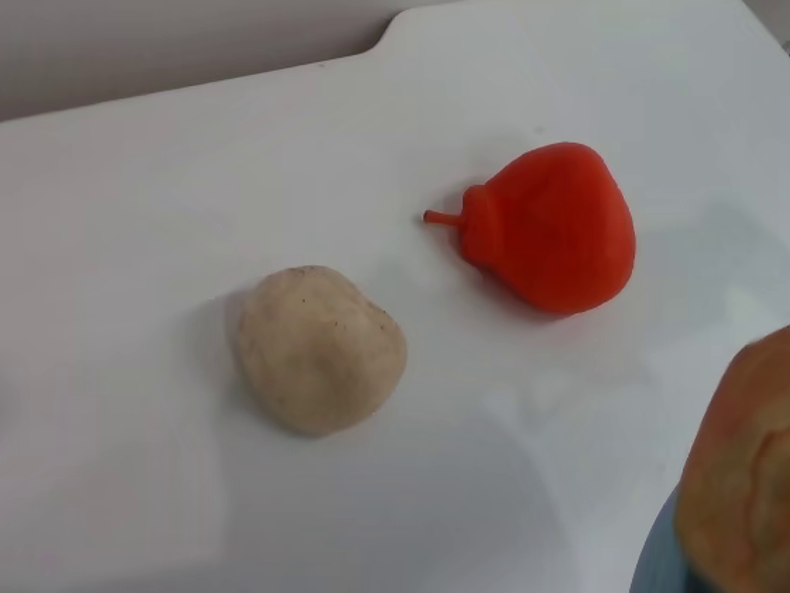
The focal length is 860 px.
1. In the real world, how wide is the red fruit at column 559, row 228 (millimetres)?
approx. 75 millimetres
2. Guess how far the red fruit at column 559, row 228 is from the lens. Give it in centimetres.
approx. 39.4 centimetres
